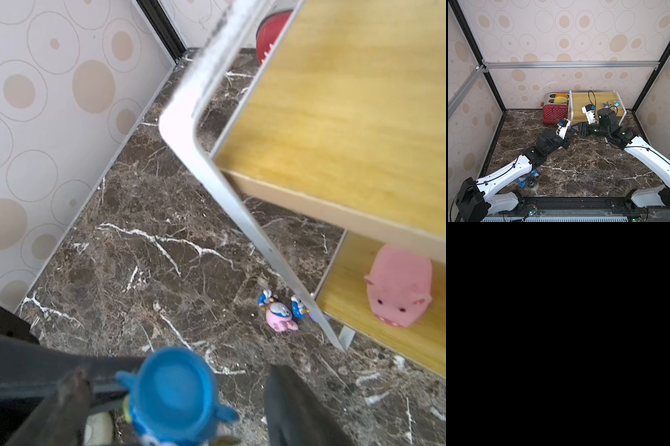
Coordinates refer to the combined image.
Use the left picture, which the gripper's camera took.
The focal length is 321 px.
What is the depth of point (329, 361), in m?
0.344
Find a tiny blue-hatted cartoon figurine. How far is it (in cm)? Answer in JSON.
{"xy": [176, 404], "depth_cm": 9.2}
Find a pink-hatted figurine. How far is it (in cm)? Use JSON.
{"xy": [279, 318], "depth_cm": 36.4}
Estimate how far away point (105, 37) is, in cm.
69.4
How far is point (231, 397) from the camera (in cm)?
37.7
